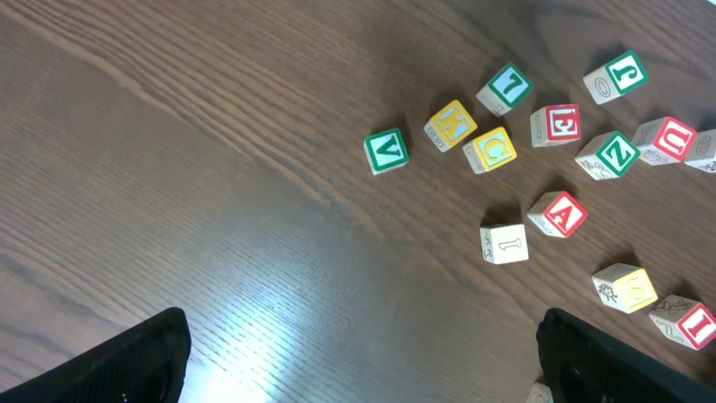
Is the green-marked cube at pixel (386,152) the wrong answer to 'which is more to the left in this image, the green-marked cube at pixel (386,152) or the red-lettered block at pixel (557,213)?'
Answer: No
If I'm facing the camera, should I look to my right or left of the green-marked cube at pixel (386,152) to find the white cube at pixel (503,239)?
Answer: Left
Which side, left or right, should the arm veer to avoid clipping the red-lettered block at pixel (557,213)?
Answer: Left
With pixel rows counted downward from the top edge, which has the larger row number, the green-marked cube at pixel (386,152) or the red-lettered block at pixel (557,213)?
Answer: The red-lettered block
